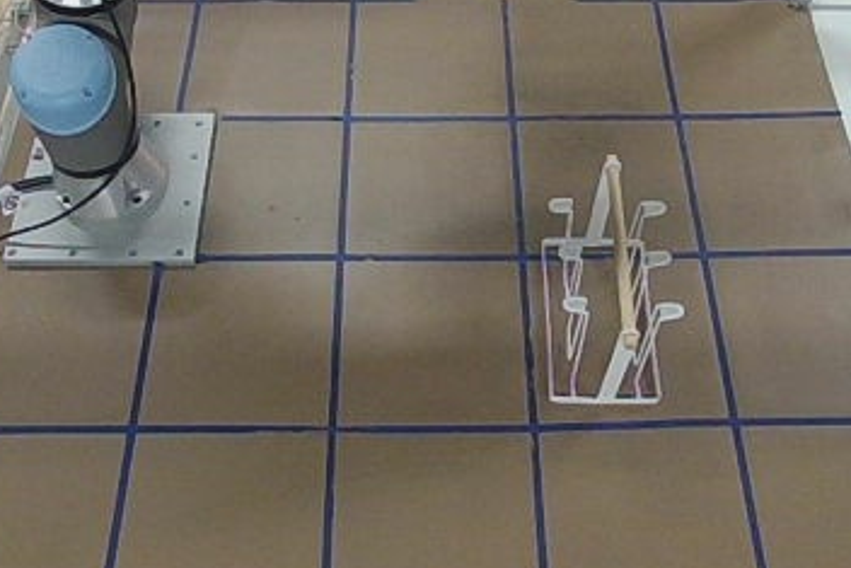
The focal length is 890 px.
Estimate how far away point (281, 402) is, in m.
1.080
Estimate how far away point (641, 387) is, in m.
1.081
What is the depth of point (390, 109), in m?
1.307
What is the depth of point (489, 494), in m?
1.024
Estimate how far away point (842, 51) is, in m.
1.465
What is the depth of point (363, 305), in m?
1.147
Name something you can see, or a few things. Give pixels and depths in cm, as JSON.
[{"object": "white wire cup rack", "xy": [603, 317], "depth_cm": 113.2}]
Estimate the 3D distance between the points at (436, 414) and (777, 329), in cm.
44.5
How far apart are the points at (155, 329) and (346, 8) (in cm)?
61.1
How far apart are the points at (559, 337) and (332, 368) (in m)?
0.287
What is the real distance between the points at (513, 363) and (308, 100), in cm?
51.9
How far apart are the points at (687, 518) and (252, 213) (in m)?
0.683
